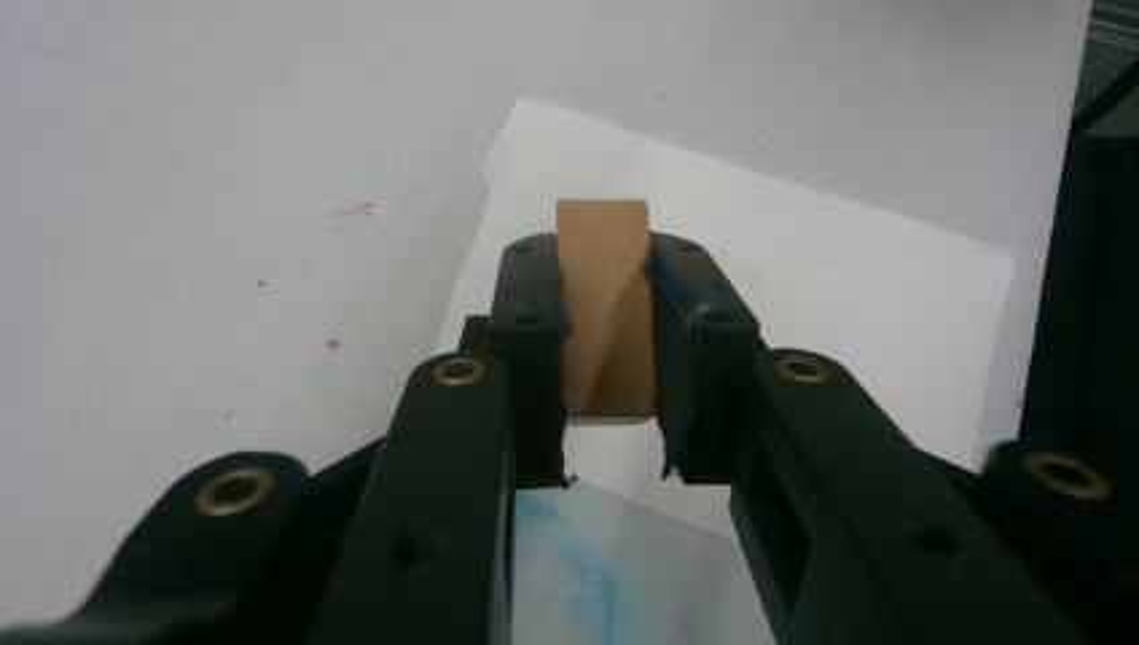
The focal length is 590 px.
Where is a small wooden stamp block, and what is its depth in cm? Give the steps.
Location: (605, 302)
Opposite edges: (602, 201), (610, 418)
Apparent span = √((610 − 602)² + (418 − 201)²) = 217 px
Actual span ≈ 3.8 cm
Depth = focal length × actual span ÷ apparent span = 590 × 3.8 ÷ 217 = 10.3 cm
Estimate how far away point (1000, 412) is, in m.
0.153
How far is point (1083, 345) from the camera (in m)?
0.158
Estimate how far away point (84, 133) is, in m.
0.195
